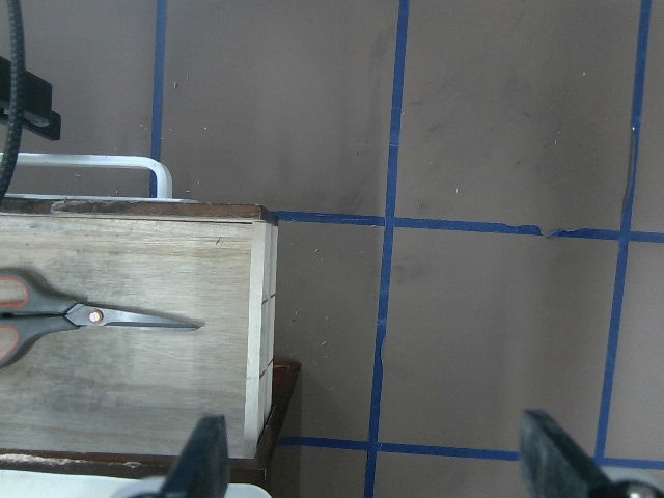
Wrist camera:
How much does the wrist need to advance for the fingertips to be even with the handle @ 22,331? Looks like 21 centimeters.
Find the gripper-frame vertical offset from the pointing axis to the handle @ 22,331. The gripper should go 3 centimeters down.
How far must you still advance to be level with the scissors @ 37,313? I'd say 21 centimeters.
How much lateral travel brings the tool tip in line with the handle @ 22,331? Looks like 26 centimeters left.
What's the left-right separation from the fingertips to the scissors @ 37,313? Something like 25 centimeters left.
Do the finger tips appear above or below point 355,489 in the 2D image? In the 2D image, the finger tips are above point 355,489.
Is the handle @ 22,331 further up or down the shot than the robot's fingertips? The handle @ 22,331 is further up in the shot.
